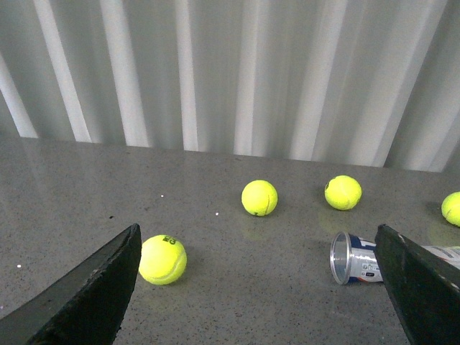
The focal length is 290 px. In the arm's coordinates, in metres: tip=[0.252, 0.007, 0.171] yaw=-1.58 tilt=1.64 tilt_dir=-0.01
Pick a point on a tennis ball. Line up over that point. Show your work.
Tennis ball: at (163, 256)
Spot straight below the gripper: below the picture
Offset right in the picture ≈ -0.091 m
Offset up in the picture ≈ 0.212 m
Picture right, in the arm's axes = (cos(yaw), sin(yaw)) = (cos(-1.58), sin(-1.58)) = (-0.009, -1.000)
Picture up, in the arm's axes = (-sin(yaw), cos(yaw)) = (1.000, -0.009)
Move = offset right × picture right + offset up × picture up = -0.091 × (-0.009, -1.000) + 0.212 × (1.000, -0.009) = (0.213, 0.089) m
Goal = tip + move = (0.252, 0.007) + (0.213, 0.089) = (0.465, 0.096) m
Length of the move = √(0.213² + 0.089²) = 0.231 m
Already lined up (within 0.02 m)? 0.231 ≥ 0.02, so no
